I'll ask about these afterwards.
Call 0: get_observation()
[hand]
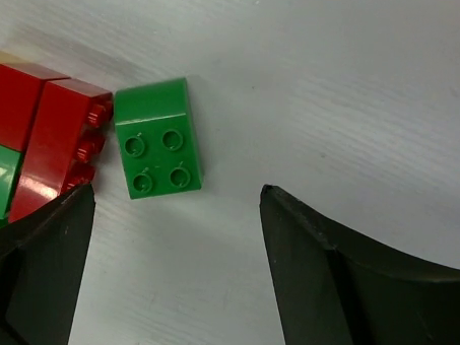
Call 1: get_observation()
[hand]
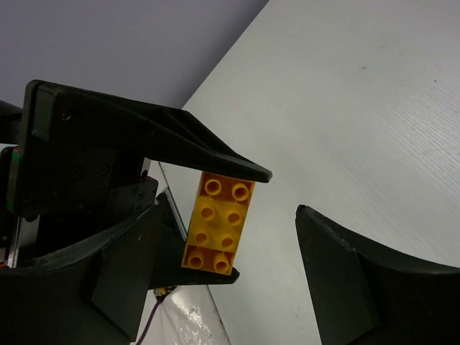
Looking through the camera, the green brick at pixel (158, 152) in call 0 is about 6.6 in away.
